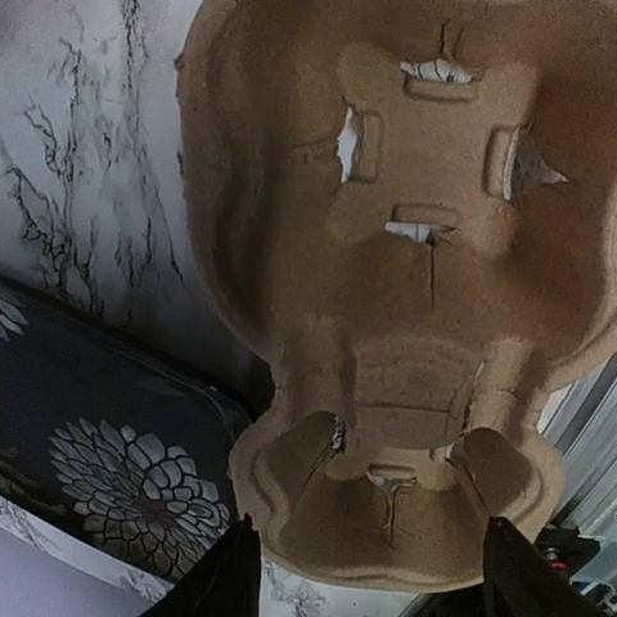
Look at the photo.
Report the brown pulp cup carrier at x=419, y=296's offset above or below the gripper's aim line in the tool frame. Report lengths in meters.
up: 0.047 meters
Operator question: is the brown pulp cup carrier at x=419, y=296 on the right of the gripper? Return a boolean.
true
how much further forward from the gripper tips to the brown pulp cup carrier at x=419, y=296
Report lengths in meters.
~0.038 meters
